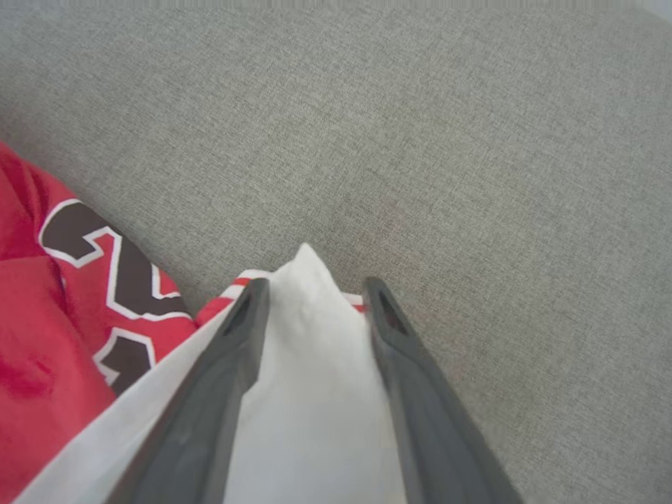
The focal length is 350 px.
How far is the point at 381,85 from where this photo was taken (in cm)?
16.6

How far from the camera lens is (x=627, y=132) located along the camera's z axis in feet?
0.563

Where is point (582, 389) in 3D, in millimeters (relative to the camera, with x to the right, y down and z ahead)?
(106, 59, 148)

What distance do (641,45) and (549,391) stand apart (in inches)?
7.79

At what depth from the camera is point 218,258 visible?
14.9 centimetres

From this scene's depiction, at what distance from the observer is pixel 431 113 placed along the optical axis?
6.48 inches

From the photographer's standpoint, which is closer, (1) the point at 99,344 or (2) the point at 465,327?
(1) the point at 99,344

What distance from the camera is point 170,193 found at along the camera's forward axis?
0.499 feet

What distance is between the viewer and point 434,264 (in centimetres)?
15.2

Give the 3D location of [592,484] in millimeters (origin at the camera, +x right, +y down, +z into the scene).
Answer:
(109, 99, 144)

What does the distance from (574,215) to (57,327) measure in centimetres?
21.3

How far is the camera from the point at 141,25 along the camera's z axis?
0.541 feet

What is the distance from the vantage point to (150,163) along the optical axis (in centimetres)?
15.4

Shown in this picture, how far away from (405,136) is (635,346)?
0.140m

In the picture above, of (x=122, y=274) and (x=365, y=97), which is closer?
(x=122, y=274)

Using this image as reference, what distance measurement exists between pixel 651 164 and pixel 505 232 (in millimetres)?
89

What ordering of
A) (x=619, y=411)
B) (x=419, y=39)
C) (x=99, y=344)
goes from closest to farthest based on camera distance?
(x=99, y=344), (x=619, y=411), (x=419, y=39)

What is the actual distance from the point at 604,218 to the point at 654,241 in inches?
1.07

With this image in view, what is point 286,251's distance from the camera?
0.491 ft

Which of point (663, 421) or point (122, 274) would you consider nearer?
point (122, 274)

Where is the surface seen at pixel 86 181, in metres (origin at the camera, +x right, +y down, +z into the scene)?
(-0.115, -0.032, 0.152)

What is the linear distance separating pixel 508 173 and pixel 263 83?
123mm

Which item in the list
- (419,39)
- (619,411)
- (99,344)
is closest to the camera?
(99,344)
